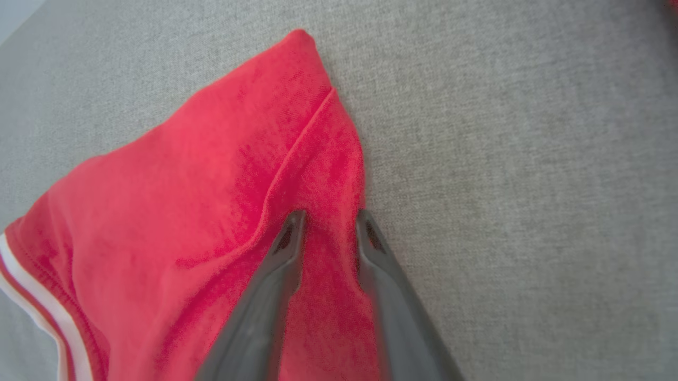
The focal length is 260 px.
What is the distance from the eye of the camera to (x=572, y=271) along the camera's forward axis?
0.083m

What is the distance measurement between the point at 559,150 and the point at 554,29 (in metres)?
0.042

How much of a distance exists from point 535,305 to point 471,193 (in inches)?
1.73

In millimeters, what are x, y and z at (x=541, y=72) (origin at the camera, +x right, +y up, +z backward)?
(70, 40, -86)

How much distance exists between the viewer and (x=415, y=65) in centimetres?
10.0

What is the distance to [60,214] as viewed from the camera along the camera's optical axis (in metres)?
0.121

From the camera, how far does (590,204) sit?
0.082m

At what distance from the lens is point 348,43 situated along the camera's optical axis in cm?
11.0

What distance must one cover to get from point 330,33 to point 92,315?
17.1cm

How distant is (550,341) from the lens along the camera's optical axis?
0.281 ft

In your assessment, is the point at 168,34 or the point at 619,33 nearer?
the point at 619,33

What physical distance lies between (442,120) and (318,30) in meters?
0.068

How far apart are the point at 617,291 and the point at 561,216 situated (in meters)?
0.030

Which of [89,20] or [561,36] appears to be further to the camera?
[89,20]

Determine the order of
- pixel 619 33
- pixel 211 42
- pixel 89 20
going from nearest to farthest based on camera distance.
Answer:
pixel 619 33 → pixel 211 42 → pixel 89 20

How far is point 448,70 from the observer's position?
96 millimetres

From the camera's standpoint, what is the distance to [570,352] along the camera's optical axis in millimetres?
84

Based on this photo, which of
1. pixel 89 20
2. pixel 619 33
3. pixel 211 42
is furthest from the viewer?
pixel 89 20

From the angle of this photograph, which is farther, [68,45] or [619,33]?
[68,45]

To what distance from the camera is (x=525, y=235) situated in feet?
0.287

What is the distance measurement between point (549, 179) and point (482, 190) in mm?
21

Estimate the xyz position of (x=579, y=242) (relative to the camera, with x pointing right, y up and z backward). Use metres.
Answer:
(0.079, -0.018, -0.083)

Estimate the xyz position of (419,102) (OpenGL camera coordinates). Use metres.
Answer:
(0.031, 0.033, -0.099)
